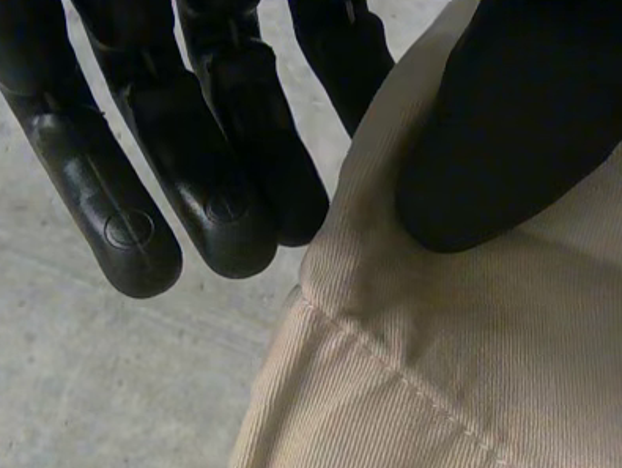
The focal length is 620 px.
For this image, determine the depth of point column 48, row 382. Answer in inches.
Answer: Around 18.2 in
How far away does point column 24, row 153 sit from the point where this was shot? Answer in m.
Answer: Around 0.515 m
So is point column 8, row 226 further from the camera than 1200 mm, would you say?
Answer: No
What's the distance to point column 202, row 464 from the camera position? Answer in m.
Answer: Around 0.462 m
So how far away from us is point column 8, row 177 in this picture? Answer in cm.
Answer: Around 50.7 cm
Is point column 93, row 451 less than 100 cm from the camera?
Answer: Yes
